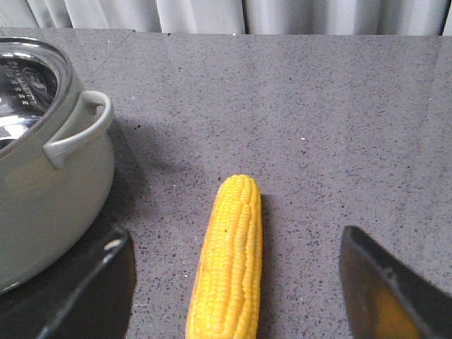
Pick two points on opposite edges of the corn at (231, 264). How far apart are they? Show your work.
Real span: about 4.7 cm
Edges: (199, 261), (261, 268)
Apparent span = sqrt((261 - 199)^2 + (268 - 261)^2) = 62 px
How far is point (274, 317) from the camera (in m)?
0.310
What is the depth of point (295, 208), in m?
0.385
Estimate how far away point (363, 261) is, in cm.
9.4
